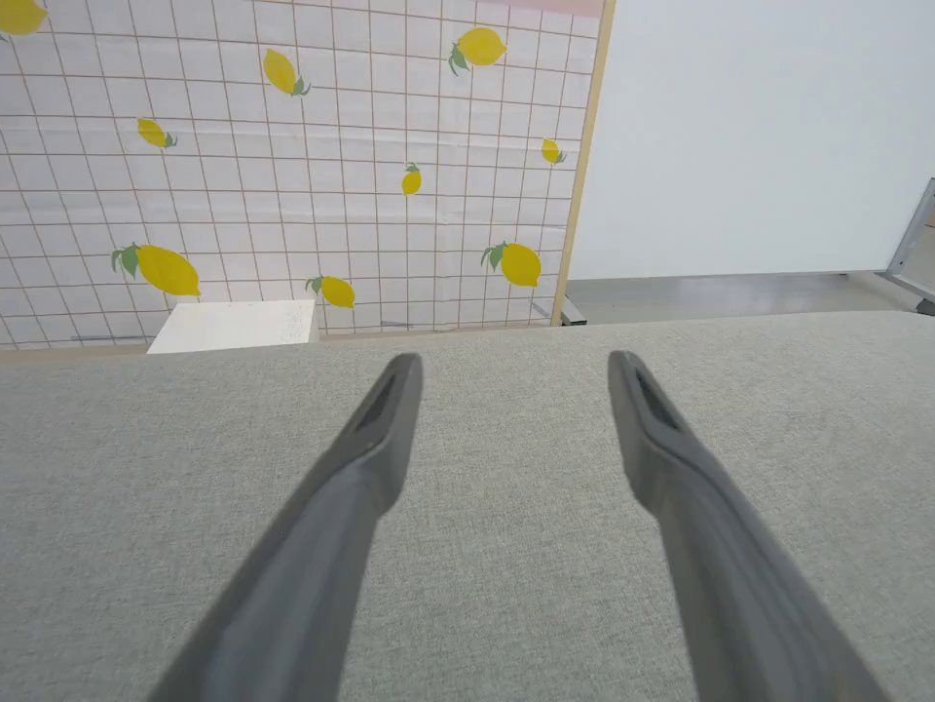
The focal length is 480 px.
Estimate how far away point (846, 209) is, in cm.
125.6
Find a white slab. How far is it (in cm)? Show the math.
Location: (207, 325)
Opposite edges: (162, 328), (315, 322)
Size in the image = sqrt((315 - 162)^2 + (328 - 322)^2) = 153 px
Physical size: about 23.1 cm
Distance from the camera = focal length * physical size / size in the image = 480 * 23.1 / 153 = 72.5 cm
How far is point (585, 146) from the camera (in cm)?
81.3
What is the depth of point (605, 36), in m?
0.729
